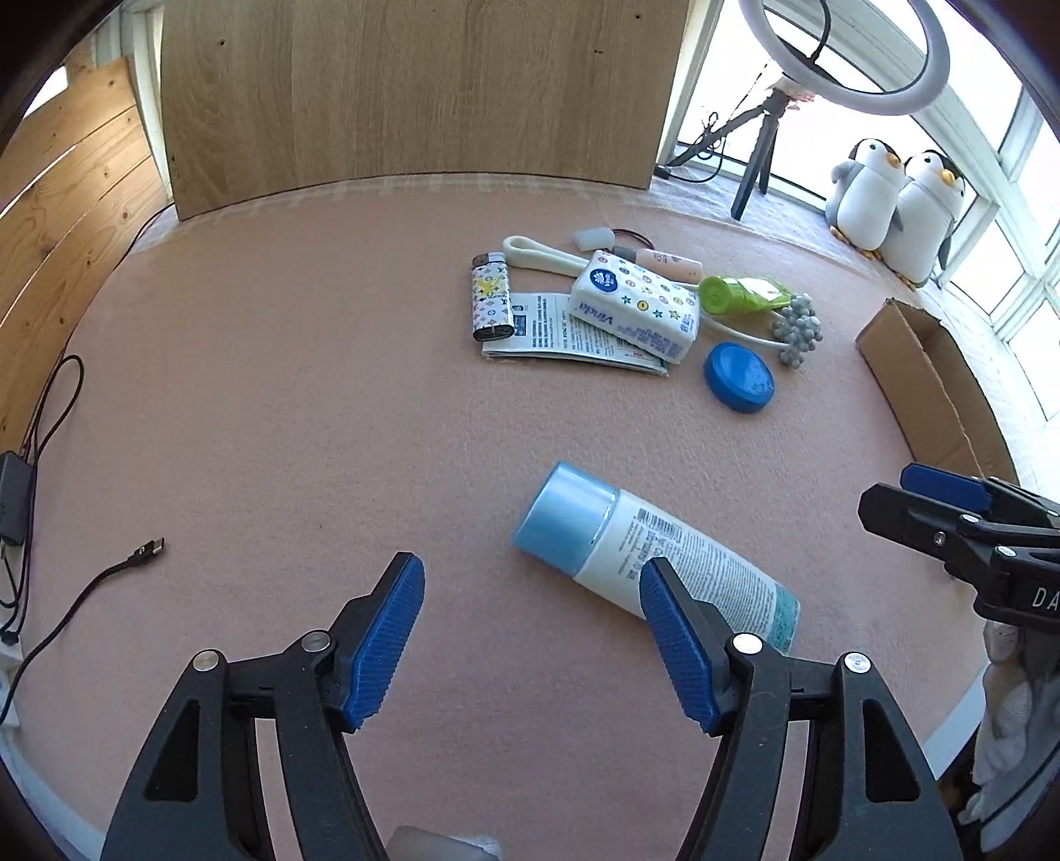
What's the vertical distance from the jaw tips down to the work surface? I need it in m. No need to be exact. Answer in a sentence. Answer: The tips are 0.04 metres up.
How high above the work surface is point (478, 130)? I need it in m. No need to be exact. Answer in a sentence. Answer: It's 0.05 metres up.
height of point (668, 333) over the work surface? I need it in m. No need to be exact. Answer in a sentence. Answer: Its height is 0.03 metres.
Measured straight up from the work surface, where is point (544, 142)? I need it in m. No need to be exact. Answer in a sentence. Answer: It's 0.04 metres up.
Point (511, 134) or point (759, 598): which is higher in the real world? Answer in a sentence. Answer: Point (511, 134) is higher.
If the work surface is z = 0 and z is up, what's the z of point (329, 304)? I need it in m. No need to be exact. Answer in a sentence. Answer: Its height is 0.00 metres.
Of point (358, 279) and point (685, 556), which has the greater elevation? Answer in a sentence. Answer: It's point (685, 556).
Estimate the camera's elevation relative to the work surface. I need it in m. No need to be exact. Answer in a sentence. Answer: It's 0.17 metres up.
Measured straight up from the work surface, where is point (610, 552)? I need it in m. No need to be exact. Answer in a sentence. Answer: It's 0.03 metres up.
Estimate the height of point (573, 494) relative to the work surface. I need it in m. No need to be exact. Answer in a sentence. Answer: It's 0.03 metres up.
